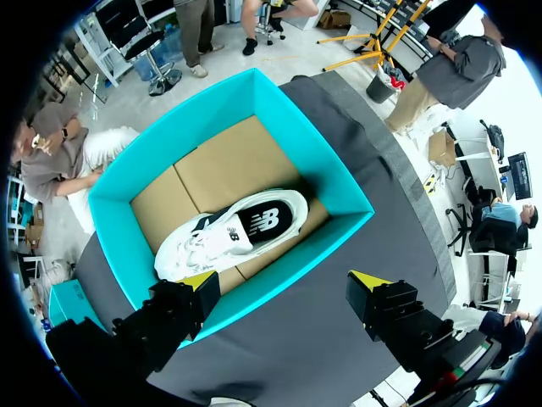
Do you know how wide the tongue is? 4.4 cm
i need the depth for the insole 29.1 cm
